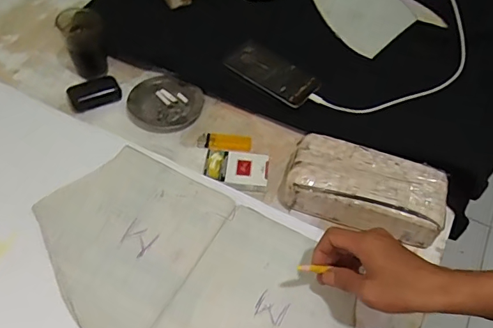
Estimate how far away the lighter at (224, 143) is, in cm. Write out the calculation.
Endpoints: (197, 140), (251, 143)
Physical size ~ 8.3 cm
Apparent size = sqrt((251 - 197)**2 + (143 - 140)**2) = 54 px
Focal length ~ 450 px
Depth = focal length * physical size / apparent size = 450 * 8.3 / 54 = 69.2 cm
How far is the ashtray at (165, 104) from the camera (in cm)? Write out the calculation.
Endpoints: (126, 104), (204, 104)
Physical size ~ 12.3 cm
Apparent size = 204 - 126 = 78 px
Depth = focal length * physical size / apparent size = 450 * 12.3 / 78 = 71.0 cm
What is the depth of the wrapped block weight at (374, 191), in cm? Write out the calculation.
Endpoints: (286, 166), (447, 213)
Physical size ~ 23.4 cm
Apparent size = sqrt((447 - 286)**2 + (213 - 166)**2) = 168 px
Depth = focal length * physical size / apparent size = 450 * 23.4 / 168 = 62.7 cm
